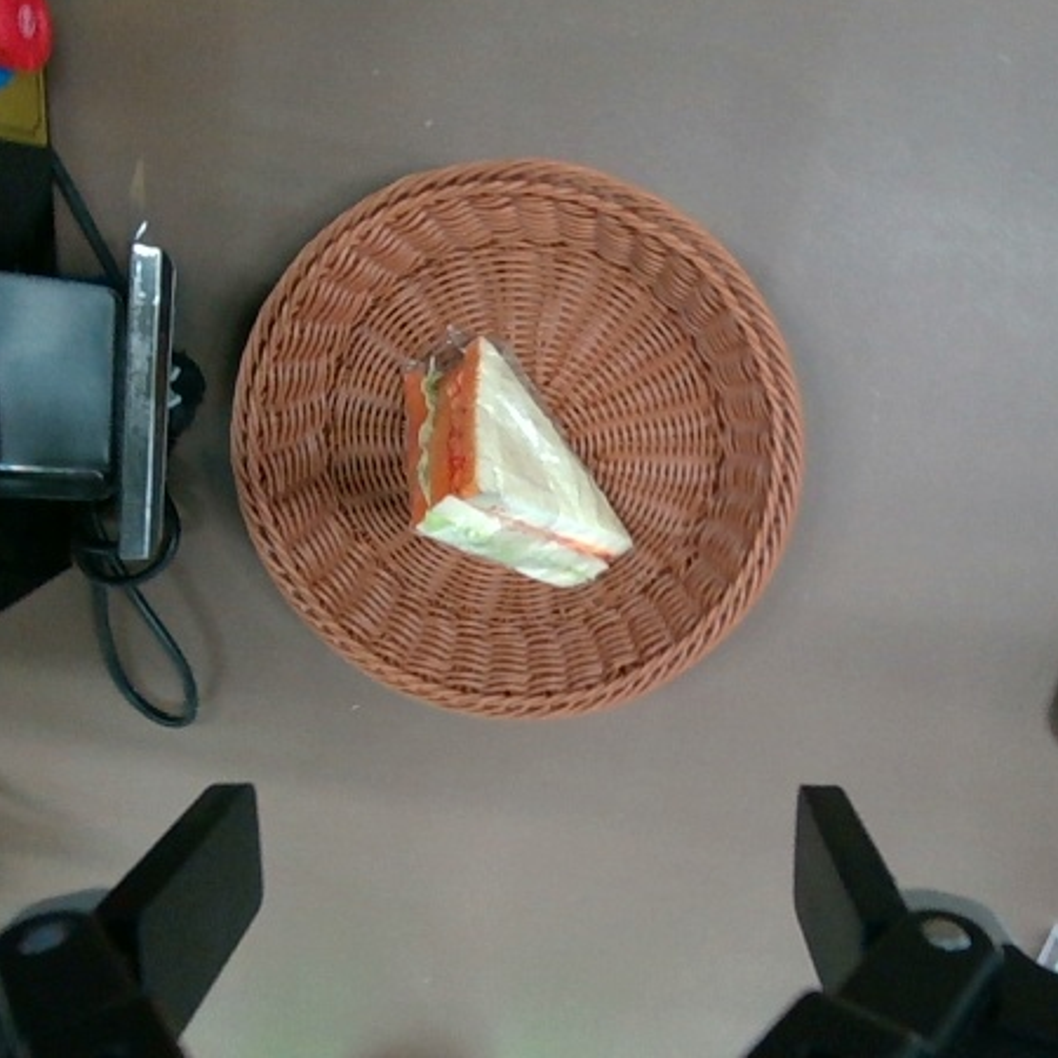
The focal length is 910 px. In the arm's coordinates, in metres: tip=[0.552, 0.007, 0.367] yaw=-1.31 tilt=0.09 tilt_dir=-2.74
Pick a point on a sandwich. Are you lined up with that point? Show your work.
Sandwich: at (511, 476)
Where the gripper would land: (568, 456)
Offset right in the picture: about -0.025 m
Offset up in the picture: about 0.002 m
Picture right, in the arm's axes = (cos(yaw), sin(yaw)) = (cos(-1.31), sin(-1.31)) = (0.258, -0.966)
Picture up, in the arm's axes = (-sin(yaw), cos(yaw)) = (0.966, 0.258)
Move = offset right * picture right + offset up * picture up = -0.025 * (0.258, -0.966) + 0.002 * (0.966, 0.258) = (-0.005, 0.025) m
Goal = tip + move = (0.552, 0.007) + (-0.005, 0.025) = (0.547, 0.032) m
Length of the move = sqrt((-0.005)^2 + 0.025^2) = 0.025 m
Lined up (within 0.02 m)? 0.025 >= 0.02, so no
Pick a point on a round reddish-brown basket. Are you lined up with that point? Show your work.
Round reddish-brown basket: at (694, 353)
Where the gripper would land: (568, 456)
Offset right in the picture: about 0.068 m
Offset up in the picture: about 0.047 m
Picture right, in the arm's axes = (cos(yaw), sin(yaw)) = (cos(-1.31), sin(-1.31)) = (0.258, -0.966)
Picture up, in the arm's axes = (-sin(yaw), cos(yaw)) = (0.966, 0.258)
Move = offset right * picture right + offset up * picture up = 0.068 * (0.258, -0.966) + 0.047 * (0.966, 0.258) = (0.063, -0.054) m
Goal = tip + move = (0.552, 0.007) + (0.063, -0.054) = (0.615, -0.047) m
Length of the move = sqrt(0.063^2 + (-0.054)^2) = 0.083 m
Lined up (within 0.02 m)? 0.083 >= 0.02, so no
